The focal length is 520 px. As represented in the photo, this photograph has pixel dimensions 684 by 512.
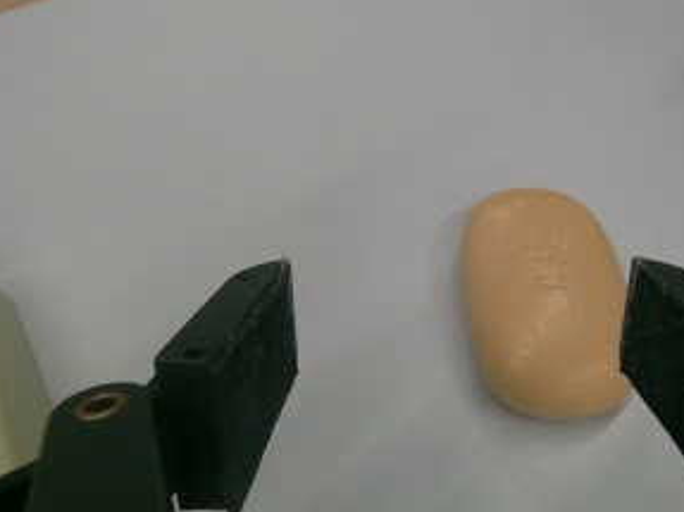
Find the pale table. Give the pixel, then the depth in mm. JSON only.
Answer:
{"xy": [258, 122], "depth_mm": 262}

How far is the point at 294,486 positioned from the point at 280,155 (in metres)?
0.147

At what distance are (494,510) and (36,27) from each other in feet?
1.150

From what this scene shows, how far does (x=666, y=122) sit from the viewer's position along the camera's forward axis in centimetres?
24.2

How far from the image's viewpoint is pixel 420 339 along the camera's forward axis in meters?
0.187

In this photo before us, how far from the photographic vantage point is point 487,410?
170 millimetres

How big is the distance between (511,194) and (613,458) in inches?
4.01

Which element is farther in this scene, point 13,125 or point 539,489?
point 13,125

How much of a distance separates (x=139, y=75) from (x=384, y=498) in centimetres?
24.8

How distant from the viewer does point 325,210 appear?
0.226m

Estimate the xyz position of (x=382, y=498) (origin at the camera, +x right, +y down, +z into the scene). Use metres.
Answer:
(0.013, 0.075, 0.158)

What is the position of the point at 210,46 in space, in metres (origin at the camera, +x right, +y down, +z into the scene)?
(-0.072, -0.118, 0.303)

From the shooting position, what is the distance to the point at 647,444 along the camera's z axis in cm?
15.8

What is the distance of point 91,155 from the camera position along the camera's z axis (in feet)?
0.844

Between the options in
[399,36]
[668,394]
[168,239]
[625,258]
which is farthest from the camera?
[399,36]

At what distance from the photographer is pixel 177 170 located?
248 mm

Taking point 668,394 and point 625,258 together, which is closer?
point 668,394

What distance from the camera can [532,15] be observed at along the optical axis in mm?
302
